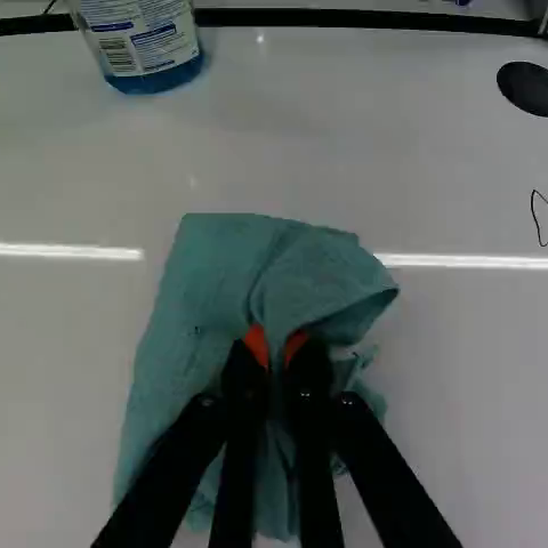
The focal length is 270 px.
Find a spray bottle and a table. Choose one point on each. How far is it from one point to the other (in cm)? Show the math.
Spray bottle: pixel (152, 43), depth ≈ 25.7 cm
Table: pixel (24, 377), depth ≈ 20.9 cm
Offset in the image plane ≈ 31.3 cm
Depth offset = 25.7 − 20.9 = 4.8 cm
Straight-line distance = √(offset in the image plane² + depth offset²) = √(31.3² + 4.8²) = 31.7 cm
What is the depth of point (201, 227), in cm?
21.1
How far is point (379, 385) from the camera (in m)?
0.21
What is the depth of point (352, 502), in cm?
17.7
